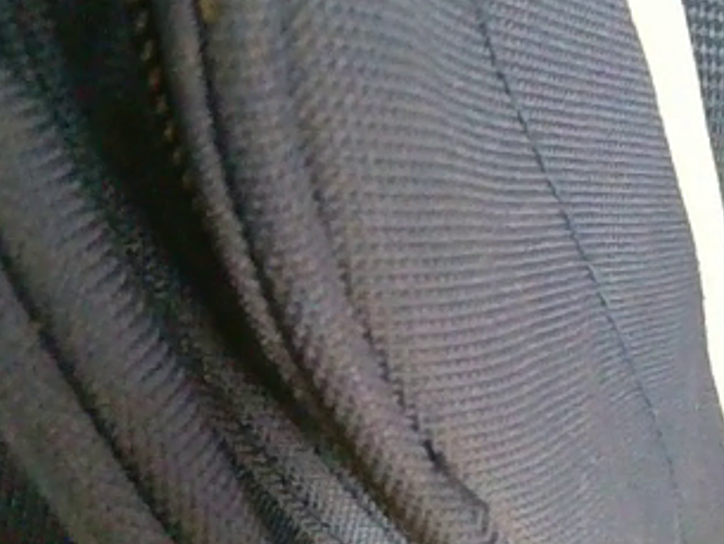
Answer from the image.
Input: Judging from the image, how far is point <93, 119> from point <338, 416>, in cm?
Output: The distance is about 3.2cm.
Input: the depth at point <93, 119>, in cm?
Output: I'd say 6.8cm.
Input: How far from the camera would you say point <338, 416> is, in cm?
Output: 8.0cm, roughly.
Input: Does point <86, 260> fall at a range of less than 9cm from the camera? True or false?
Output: true
